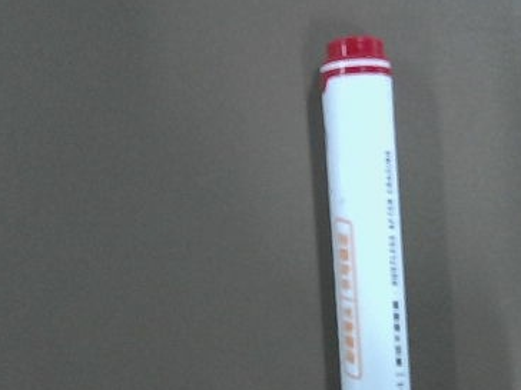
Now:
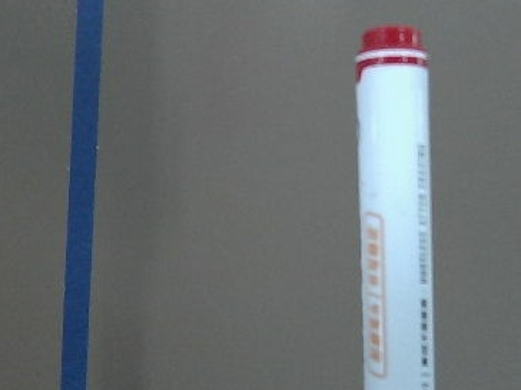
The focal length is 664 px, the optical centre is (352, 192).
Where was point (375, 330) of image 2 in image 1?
moved
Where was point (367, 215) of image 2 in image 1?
moved
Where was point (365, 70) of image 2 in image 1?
moved
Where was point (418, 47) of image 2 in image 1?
moved
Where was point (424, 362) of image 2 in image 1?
moved
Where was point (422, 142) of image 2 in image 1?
moved
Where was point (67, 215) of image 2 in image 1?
out of view
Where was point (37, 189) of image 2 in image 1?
out of view
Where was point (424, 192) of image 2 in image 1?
moved
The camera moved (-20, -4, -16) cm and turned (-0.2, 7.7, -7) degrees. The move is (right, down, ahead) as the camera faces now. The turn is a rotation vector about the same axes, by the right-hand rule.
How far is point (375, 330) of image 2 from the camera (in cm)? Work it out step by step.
In image 1: it moved, so can't triangulate
Depth by eye ≈ 12.6 cm
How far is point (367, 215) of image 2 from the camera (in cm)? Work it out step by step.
In image 1: it moved, so can't triangulate
Depth by eye ≈ 12.6 cm
